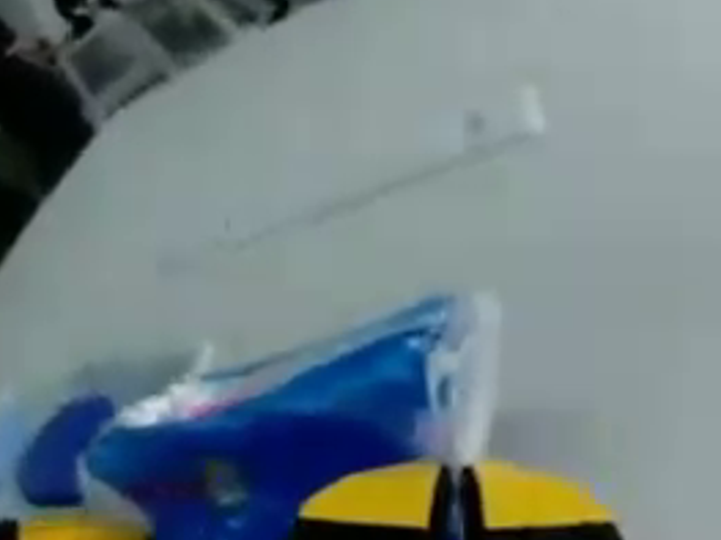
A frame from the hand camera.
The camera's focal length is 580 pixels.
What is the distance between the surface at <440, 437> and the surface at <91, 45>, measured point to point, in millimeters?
2811 millimeters
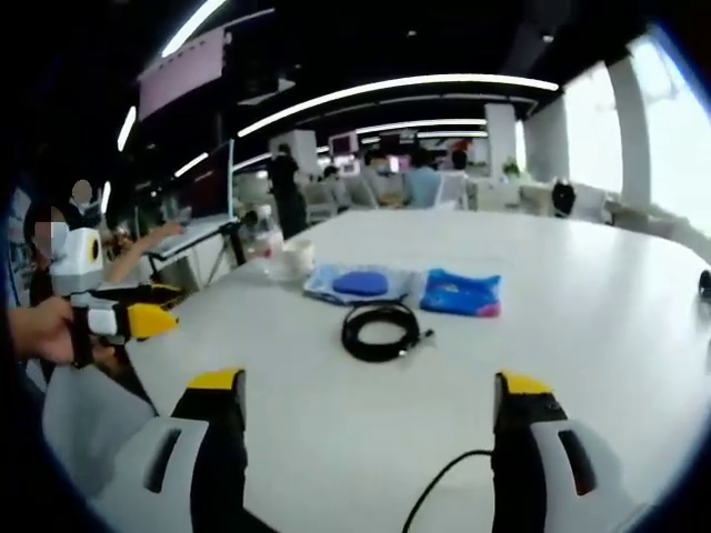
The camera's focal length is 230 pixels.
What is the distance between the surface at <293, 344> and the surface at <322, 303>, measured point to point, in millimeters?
114 millimeters
